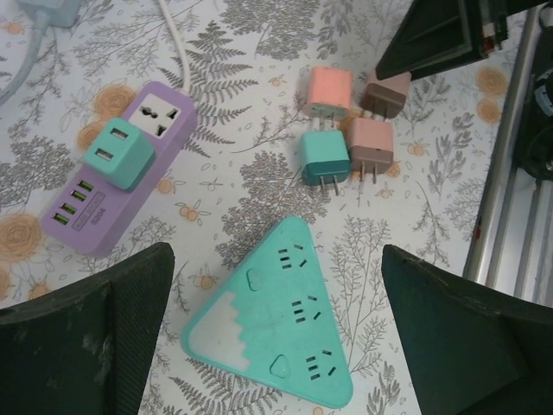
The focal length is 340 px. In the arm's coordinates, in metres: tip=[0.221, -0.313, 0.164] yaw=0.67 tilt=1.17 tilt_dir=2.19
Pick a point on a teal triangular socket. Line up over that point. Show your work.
Teal triangular socket: pixel (265, 328)
Spot straight below the gripper: (261, 276)
Error right in the image ≈ 0.004 m
Error up in the image ≈ -0.039 m
Image right, in the arm's axes = (cos(yaw), sin(yaw)) = (cos(0.67), sin(0.67)) = (0.784, 0.621)
Image up, in the arm's axes = (-sin(yaw), cos(yaw)) = (-0.621, 0.784)
Move = error right × image right + error up × image up = 0.004 × (0.784, 0.621) + (-0.039) × (-0.621, 0.784) = (0.027, -0.028) m
Goal = tip + move = (0.221, -0.313) + (0.027, -0.028) = (0.248, -0.341) m
Length of the move = √(0.027² + (-0.028)²) = 0.039 m
Already lined up (within 0.02 m)? 0.039 ≥ 0.02, so no
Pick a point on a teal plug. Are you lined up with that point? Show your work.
Teal plug: pixel (122, 153)
Spot straight below the gripper: (261, 276)
Error right in the image ≈ -0.100 m
Error up in the image ≈ 0.079 m
Image right, in the arm's axes = (cos(yaw), sin(yaw)) = (cos(0.67), sin(0.67)) = (0.784, 0.621)
Image up, in the arm's axes = (-sin(yaw), cos(yaw)) = (-0.621, 0.784)
Move = error right × image right + error up × image up = -0.100 × (0.784, 0.621) + 0.079 × (-0.621, 0.784) = (-0.127, 0.000) m
Goal = tip + move = (0.221, -0.313) + (-0.127, 0.000) = (0.094, -0.313) m
Length of the move = √((-0.127)² + 0.000²) = 0.127 m
Lined up (within 0.02 m)? 0.127 ≥ 0.02, so no
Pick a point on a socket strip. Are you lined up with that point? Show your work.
Socket strip: pixel (89, 216)
Spot straight below the gripper: (261, 276)
Error right in the image ≈ -0.135 m
Error up in the image ≈ 0.045 m
Image right, in the arm's axes = (cos(yaw), sin(yaw)) = (cos(0.67), sin(0.67)) = (0.784, 0.621)
Image up, in the arm's axes = (-sin(yaw), cos(yaw)) = (-0.621, 0.784)
Move = error right × image right + error up × image up = -0.135 × (0.784, 0.621) + 0.045 × (-0.621, 0.784) = (-0.134, -0.049) m
Goal = tip + move = (0.221, -0.313) + (-0.134, -0.049) = (0.087, -0.362) m
Length of the move = √((-0.134)² + (-0.049)²) = 0.143 m
Lined up (within 0.02 m)? 0.143 ≥ 0.02, so no
